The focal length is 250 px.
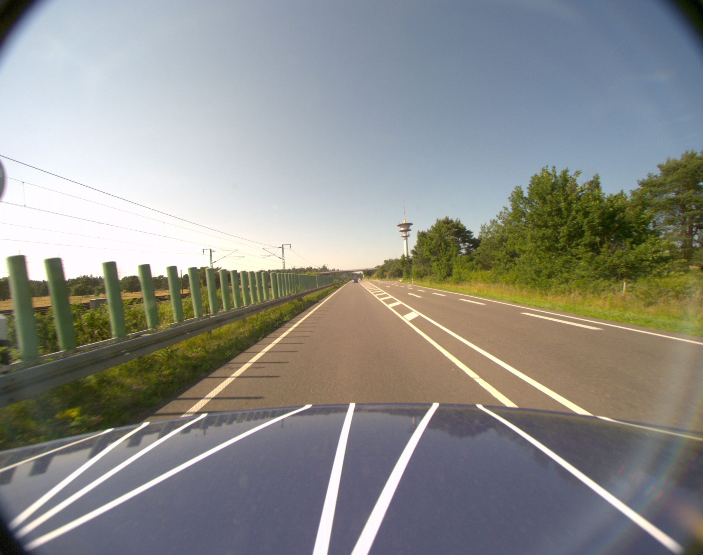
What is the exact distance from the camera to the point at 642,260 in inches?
441

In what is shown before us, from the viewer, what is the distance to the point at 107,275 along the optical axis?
3.75 m

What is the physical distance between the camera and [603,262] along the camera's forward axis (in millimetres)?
11640

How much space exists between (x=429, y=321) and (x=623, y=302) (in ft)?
27.5

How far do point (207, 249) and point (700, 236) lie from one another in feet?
237

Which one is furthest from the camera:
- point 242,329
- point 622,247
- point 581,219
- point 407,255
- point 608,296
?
point 407,255

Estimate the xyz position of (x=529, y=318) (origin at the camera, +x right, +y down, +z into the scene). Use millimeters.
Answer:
(6508, 1411, 9115)

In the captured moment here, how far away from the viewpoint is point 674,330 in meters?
6.56

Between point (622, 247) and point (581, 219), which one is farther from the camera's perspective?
point (622, 247)

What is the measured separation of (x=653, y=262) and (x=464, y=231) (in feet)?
179

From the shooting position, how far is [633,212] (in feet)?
39.2

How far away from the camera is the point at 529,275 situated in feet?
56.6

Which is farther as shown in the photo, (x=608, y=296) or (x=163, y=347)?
(x=608, y=296)

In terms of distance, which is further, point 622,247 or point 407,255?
point 407,255

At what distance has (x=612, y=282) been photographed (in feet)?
37.7

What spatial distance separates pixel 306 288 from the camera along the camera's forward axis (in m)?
19.1

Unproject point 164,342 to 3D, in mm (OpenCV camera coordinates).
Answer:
(-3305, 1093, 4325)

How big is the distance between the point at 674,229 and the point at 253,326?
5266 cm

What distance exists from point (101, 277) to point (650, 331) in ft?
39.5

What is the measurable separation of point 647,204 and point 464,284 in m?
16.9

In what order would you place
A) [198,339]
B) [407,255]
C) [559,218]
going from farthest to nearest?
[407,255] > [559,218] > [198,339]

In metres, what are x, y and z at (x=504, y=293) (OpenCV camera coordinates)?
(10.93, 0.95, 17.74)

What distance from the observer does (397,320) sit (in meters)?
9.43
